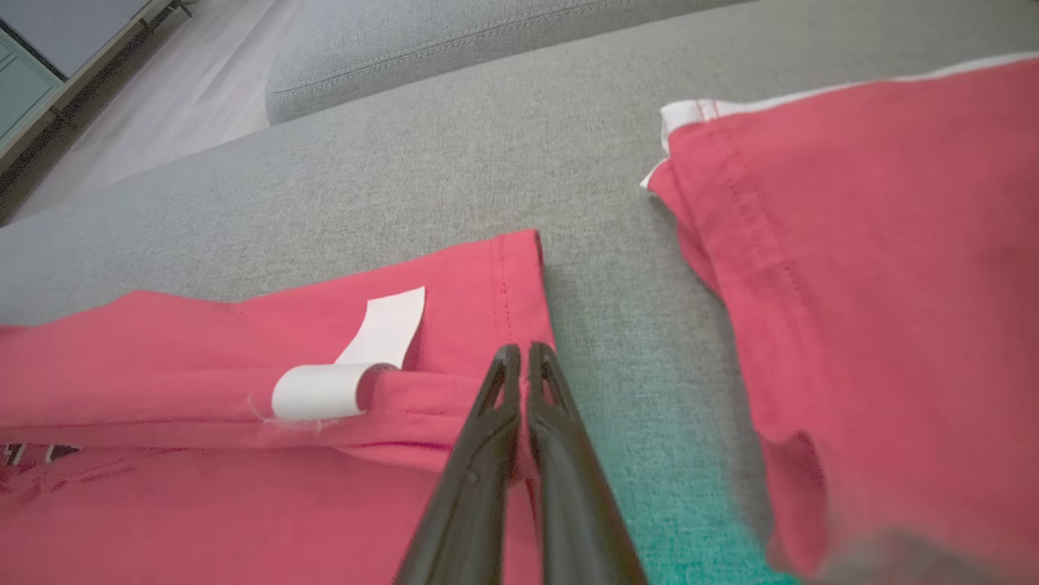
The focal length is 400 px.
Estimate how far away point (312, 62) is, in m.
0.413
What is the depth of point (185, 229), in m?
0.230
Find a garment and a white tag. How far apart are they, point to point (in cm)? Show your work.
Garment: pixel (211, 492), depth ≈ 13.2 cm
White tag: pixel (315, 388), depth ≈ 10.0 cm
Difference across the image ≈ 6.7 cm
Depth difference = 13.2 − 10.0 = 3.2 cm
Distance = √(difference across the image² + depth difference²) = √(6.7² + 3.2²) = 7.4 cm
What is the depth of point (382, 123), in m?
0.243
